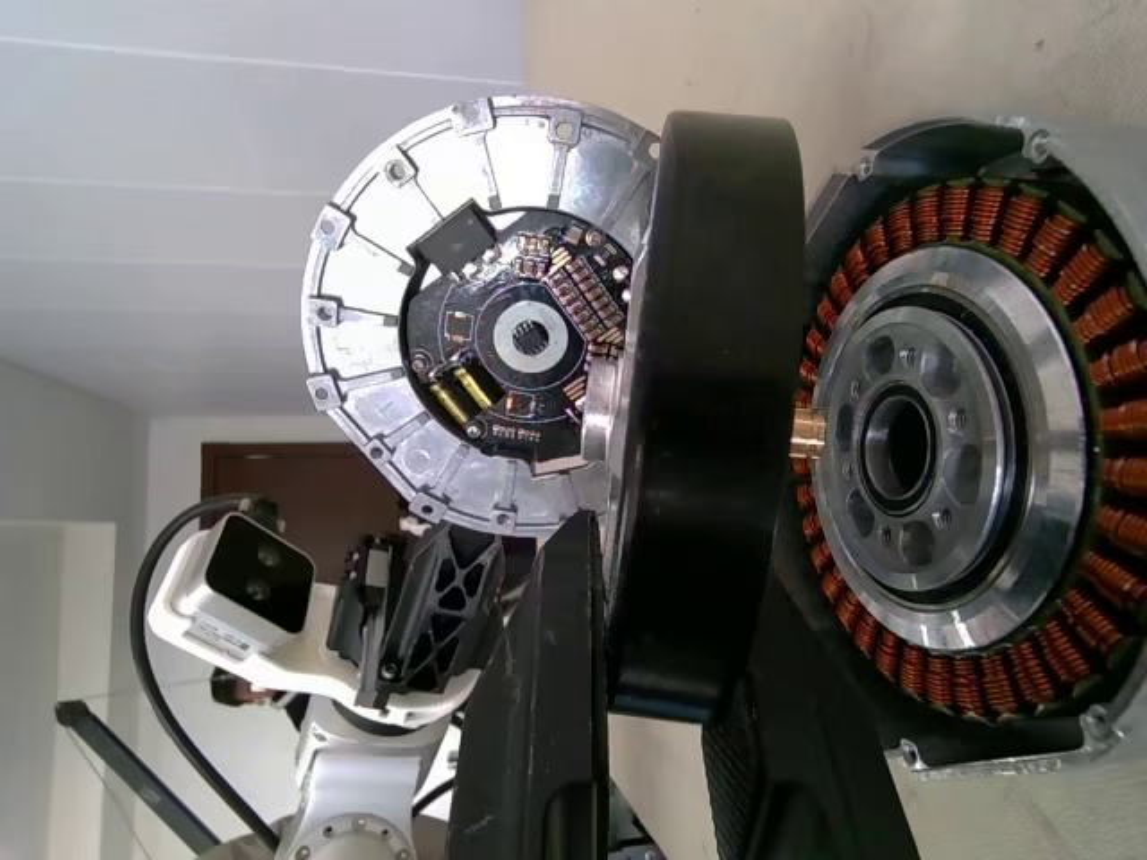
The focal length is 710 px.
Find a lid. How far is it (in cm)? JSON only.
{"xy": [477, 312], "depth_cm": 13.7}
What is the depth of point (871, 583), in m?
0.127
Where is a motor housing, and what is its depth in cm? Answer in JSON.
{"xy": [961, 447], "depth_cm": 10.7}
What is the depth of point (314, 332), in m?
0.133
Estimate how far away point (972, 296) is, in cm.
10.4
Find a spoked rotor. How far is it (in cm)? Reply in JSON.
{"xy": [703, 412], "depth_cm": 5.9}
